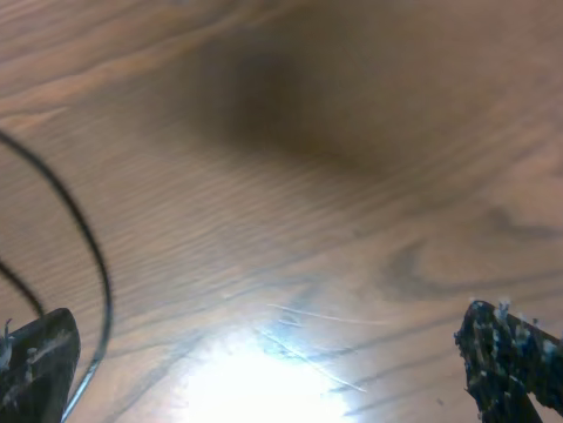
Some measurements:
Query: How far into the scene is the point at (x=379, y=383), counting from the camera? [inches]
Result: 10 inches
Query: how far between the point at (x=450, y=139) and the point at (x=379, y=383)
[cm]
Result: 17 centimetres
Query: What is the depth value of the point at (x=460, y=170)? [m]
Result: 0.26 metres
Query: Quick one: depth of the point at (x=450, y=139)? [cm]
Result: 26 centimetres
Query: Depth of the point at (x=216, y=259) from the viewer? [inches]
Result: 10 inches
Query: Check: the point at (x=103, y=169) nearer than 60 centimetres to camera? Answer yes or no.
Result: yes
